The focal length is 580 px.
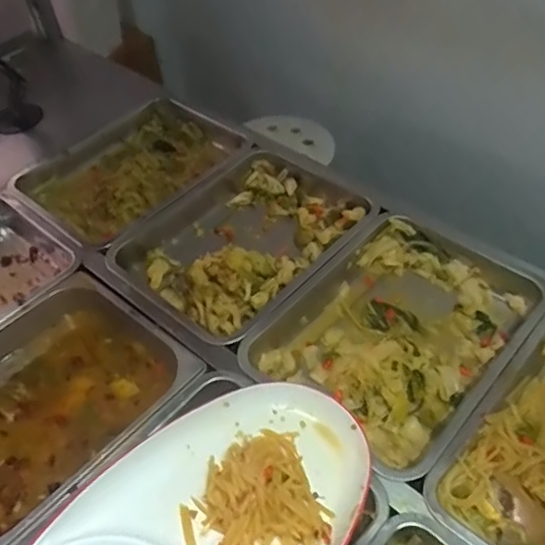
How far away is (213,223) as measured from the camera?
93.2cm

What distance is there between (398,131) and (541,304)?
153.4cm

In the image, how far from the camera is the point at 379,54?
6.425 ft

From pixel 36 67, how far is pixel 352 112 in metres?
1.162

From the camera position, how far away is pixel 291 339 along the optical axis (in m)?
0.759

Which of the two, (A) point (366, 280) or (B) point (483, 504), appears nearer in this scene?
(B) point (483, 504)

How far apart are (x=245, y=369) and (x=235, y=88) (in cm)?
143.4

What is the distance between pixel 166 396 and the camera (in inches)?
26.42

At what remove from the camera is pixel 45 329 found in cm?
79.9

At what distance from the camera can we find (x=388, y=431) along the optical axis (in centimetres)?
65.8

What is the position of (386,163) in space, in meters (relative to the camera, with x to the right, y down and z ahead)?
(0.423, -0.406, 2.168)

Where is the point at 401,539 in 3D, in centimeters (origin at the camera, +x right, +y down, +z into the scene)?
(12.6, 26.1, 56.7)

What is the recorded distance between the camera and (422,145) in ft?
7.137

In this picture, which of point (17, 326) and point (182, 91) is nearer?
point (17, 326)

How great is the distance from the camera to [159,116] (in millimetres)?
1086

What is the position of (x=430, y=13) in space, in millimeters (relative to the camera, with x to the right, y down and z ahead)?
(517, -847, 1911)

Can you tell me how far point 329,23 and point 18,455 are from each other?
1.663 meters

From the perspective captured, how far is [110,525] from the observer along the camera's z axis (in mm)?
441

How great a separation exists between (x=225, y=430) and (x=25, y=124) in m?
0.806

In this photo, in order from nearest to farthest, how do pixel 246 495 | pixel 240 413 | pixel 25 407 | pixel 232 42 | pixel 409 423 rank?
1. pixel 246 495
2. pixel 240 413
3. pixel 409 423
4. pixel 25 407
5. pixel 232 42

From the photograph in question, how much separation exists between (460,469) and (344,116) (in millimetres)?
1648

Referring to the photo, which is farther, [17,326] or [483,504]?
[17,326]

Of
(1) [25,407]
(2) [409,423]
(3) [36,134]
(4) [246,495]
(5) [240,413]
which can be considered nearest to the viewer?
(4) [246,495]
